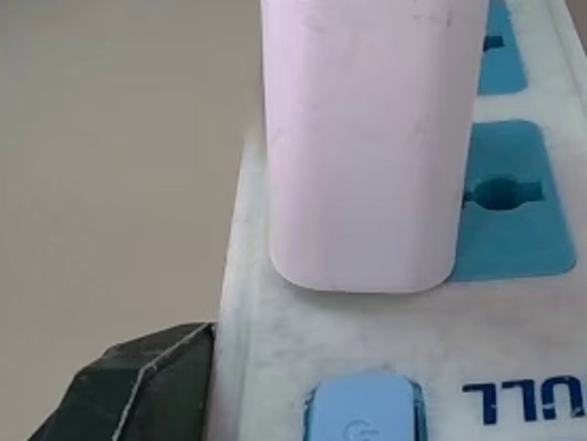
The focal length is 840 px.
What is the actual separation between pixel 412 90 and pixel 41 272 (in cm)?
10.3

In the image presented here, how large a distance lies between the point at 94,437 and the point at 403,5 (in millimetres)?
48

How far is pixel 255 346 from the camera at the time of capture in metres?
0.10

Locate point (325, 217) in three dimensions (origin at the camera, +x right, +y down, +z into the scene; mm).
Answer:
(4, 0, 94)

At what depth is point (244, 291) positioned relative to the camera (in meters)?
0.10

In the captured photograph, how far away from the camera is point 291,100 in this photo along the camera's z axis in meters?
0.09

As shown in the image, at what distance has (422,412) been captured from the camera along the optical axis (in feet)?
0.28

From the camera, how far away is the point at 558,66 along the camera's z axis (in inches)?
5.24

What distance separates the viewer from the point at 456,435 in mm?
85

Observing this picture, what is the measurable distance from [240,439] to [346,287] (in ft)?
0.07

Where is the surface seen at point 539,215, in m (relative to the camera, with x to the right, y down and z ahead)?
(0.032, -0.001, 0.105)

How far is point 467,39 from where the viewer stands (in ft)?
0.27

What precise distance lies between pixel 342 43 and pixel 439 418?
4.0cm

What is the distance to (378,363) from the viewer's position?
3.62 inches

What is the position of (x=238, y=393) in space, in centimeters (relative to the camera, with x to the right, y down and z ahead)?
(-0.6, 1.9, 9.2)

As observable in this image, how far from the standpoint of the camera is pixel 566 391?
8.6 centimetres
